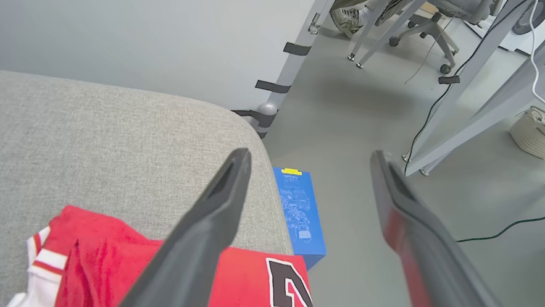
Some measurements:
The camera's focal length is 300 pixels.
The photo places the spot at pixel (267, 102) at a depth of 63.5 cm.
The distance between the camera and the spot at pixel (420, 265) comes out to 6.9 cm.
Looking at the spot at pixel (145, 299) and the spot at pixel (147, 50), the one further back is the spot at pixel (147, 50).
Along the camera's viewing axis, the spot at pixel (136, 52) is 50.3 cm out.
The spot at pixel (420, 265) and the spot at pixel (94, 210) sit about 26.4 cm from each other.
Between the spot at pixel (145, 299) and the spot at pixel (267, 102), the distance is 58.9 cm.
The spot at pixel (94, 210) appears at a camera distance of 26.2 cm.
